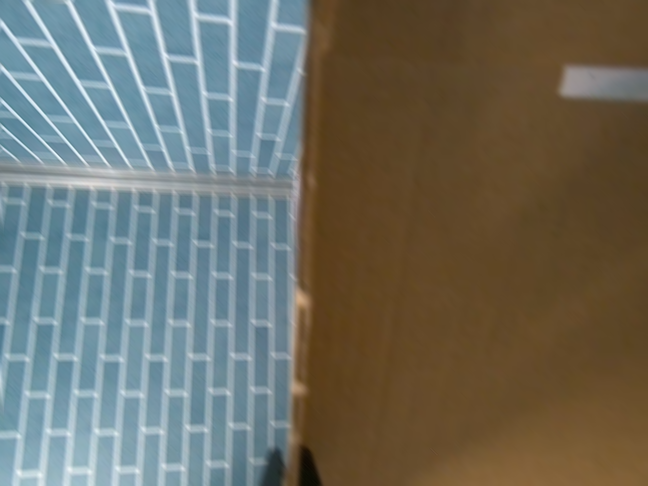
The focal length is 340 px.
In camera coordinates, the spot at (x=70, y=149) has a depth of 586 millimetres.
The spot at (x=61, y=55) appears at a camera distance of 394 millimetres.
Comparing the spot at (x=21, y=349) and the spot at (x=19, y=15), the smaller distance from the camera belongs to the spot at (x=19, y=15).
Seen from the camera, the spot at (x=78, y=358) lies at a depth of 584 millimetres.
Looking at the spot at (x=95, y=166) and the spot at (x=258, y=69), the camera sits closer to the spot at (x=258, y=69).
